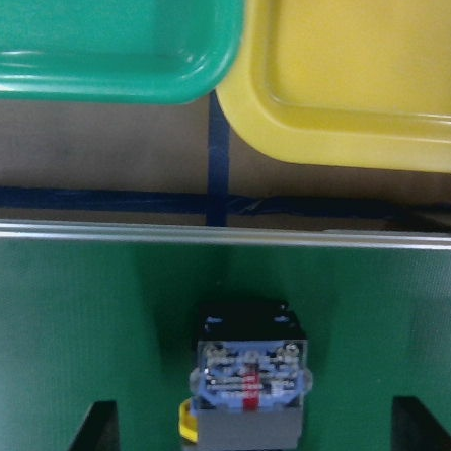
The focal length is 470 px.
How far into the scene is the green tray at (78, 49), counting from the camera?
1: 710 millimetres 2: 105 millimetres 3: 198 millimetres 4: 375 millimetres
3
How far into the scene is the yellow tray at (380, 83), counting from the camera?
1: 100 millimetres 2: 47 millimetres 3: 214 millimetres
3
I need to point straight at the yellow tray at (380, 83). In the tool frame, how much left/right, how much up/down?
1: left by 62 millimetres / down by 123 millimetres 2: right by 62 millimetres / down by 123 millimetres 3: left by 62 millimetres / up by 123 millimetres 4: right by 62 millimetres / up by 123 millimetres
4
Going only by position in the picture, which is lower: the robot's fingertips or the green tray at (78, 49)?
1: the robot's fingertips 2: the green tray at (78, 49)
1
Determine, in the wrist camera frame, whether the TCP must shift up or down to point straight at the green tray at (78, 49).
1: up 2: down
1
